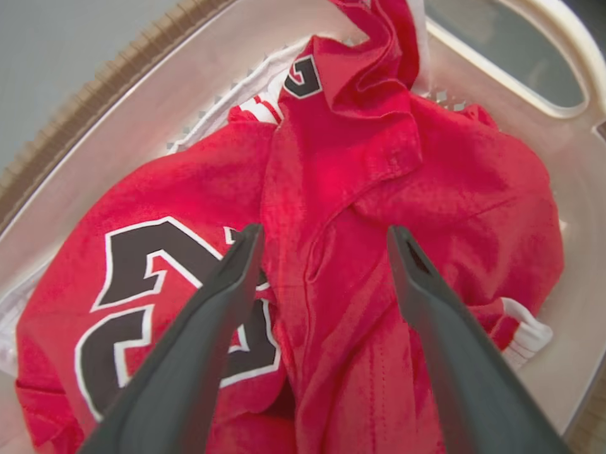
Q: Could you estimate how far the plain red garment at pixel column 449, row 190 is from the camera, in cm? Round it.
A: about 14 cm
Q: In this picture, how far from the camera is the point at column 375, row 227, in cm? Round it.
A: about 16 cm
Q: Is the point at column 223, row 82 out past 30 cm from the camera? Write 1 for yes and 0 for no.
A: 0
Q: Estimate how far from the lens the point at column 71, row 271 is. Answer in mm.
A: about 142 mm
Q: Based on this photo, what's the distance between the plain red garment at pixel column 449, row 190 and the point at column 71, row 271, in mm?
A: about 179 mm
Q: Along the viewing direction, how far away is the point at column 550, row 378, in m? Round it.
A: about 0.13 m
